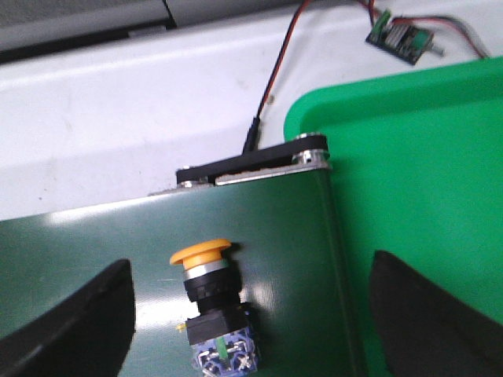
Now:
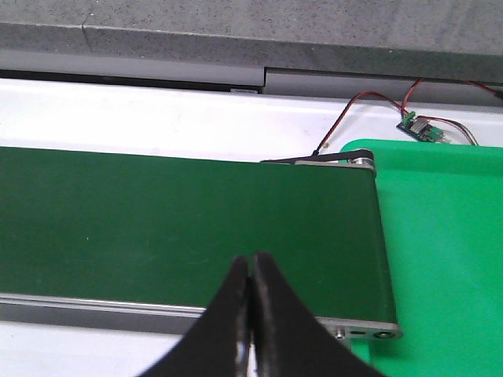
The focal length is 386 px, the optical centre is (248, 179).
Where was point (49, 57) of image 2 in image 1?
out of view
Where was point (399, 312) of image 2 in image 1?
hidden
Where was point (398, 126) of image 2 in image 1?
[367, 40]
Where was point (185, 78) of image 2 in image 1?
[62, 36]
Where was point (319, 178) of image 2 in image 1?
[254, 200]
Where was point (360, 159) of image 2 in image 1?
[308, 153]
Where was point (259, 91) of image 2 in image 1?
[169, 25]
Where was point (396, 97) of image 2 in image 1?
out of view
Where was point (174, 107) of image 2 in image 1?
[60, 86]
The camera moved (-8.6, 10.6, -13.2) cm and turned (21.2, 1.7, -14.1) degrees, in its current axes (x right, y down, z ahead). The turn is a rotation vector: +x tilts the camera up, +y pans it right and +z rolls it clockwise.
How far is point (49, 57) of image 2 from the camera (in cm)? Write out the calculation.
Match in image 1: out of view, so can't triangulate
Depth by eye ≈ 52.9 cm
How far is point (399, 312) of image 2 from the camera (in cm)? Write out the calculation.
Match in image 1: hidden, so can't triangulate
Depth by eye ≈ 35.3 cm
